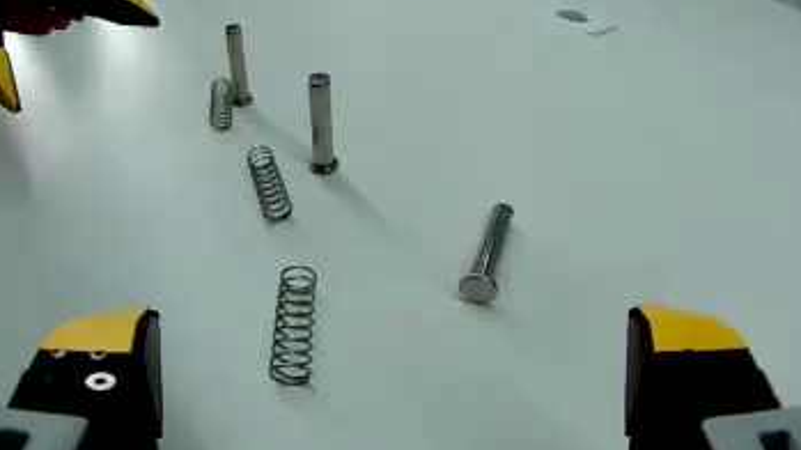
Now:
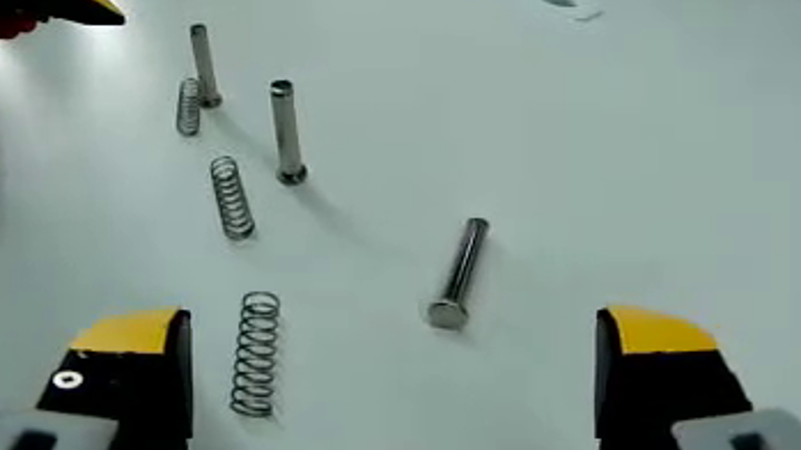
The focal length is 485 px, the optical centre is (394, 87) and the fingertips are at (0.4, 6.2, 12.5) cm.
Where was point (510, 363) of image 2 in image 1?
[536, 338]
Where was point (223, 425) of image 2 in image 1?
[259, 394]
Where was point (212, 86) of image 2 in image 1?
[244, 85]
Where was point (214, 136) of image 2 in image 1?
[246, 131]
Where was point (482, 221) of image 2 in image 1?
[507, 207]
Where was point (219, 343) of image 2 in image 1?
[254, 315]
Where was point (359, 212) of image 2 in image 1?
[388, 201]
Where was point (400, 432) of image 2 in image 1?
[433, 401]
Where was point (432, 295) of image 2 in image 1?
[462, 271]
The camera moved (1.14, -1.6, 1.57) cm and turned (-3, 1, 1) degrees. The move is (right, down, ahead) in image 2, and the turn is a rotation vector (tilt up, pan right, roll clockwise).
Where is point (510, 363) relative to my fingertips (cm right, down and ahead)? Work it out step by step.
Same point in image 1: (536, 338)
Lens distortion: too large to triangulate
Estimated depth ≈ 16.4 cm
Right of the camera ≈ 4.6 cm
Down from the camera ≈ 10.9 cm
Offset = (right, down, depth) - fingertips = (4.6, 10.9, 16.4) - (0.4, 6.2, 12.5) = (4.2, 4.7, 3.9) cm
If I closed now, would that point be between the fingertips? no
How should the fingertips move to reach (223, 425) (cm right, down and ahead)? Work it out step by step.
Same point in image 1: (259, 394)
Lens distortion: too large to triangulate
Estimated depth ≈ 13.6 cm
Right of the camera ≈ -6.2 cm
Down from the camera ≈ 12.3 cm
Offset = (right, down, depth) - fingertips = (-6.2, 12.3, 13.6) - (0.4, 6.2, 12.5) = (-6.6, 6.1, 1.1) cm
If I closed now, would that point be between the fingertips? no
